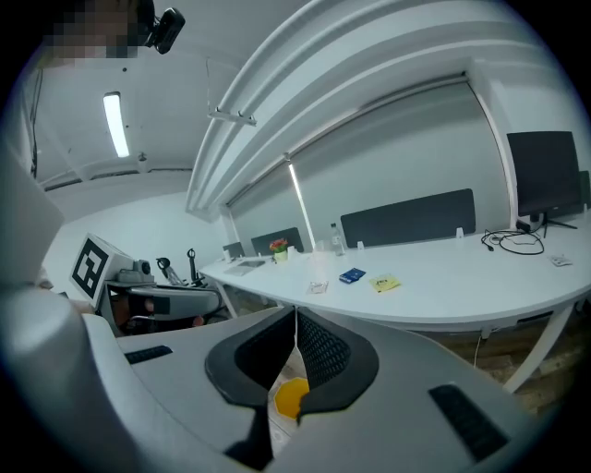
Figure out whether the spot at pixel x=333, y=275 or the spot at pixel x=329, y=147 is nearer the camera. Reply in plain English. The spot at pixel x=333, y=275 is nearer.
Figure out whether the spot at pixel x=255, y=136 or the spot at pixel x=280, y=200 is nearer the camera. Reply in plain English. The spot at pixel x=255, y=136 is nearer.
Figure out whether the spot at pixel x=400, y=263 or the spot at pixel x=261, y=126 is nearer the camera. Reply in plain English. The spot at pixel x=400, y=263 is nearer.
Estimate the distance from the camera to the spot at pixel x=362, y=187. Reply in plain English. Depth: 102.3 centimetres.
Say how far the spot at pixel x=400, y=263 is from the spot at pixel x=261, y=126. Reply in plain English. About 153.2 centimetres apart.
Please estimate how far the spot at pixel x=280, y=200 lies from the spot at pixel x=333, y=275. Reply in plain English. The distance is about 125.4 centimetres.
